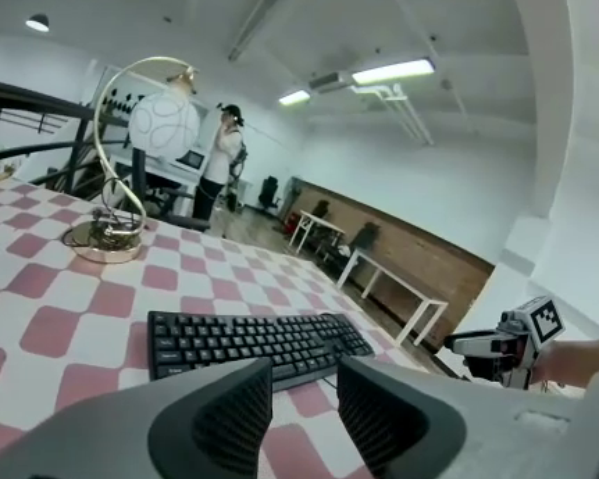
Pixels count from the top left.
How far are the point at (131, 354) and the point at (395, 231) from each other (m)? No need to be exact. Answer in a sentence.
From the point at (131, 354) to the point at (395, 231) it is 3.6m.
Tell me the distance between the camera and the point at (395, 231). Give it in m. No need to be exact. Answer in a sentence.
From where the picture was taken, the point at (395, 231) is about 3.3m away.
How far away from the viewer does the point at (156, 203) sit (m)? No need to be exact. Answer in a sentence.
The point at (156, 203) appears at a camera distance of 2.7m.
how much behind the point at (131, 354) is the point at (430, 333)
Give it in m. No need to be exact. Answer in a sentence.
In this image, the point at (430, 333) is behind the point at (131, 354) by roughly 2.2m.
